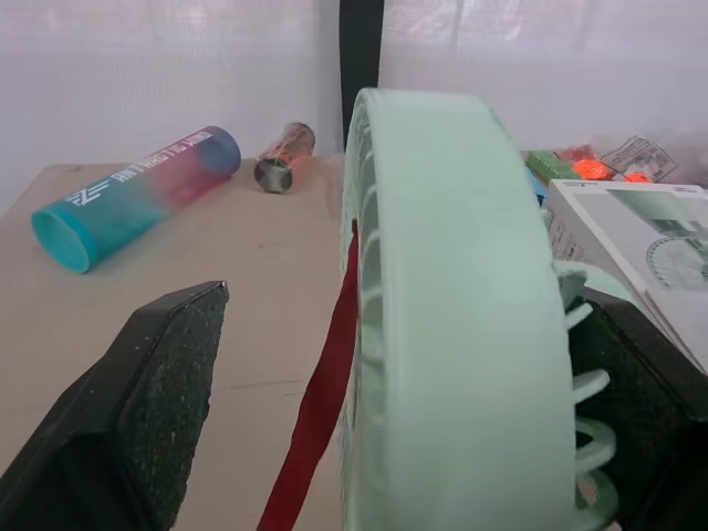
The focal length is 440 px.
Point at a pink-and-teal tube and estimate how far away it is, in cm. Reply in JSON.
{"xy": [133, 189], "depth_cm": 39.9}
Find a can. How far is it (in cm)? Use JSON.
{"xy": [283, 159], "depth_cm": 50.4}
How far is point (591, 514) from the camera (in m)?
0.062
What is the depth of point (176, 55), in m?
0.583
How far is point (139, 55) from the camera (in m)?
0.573
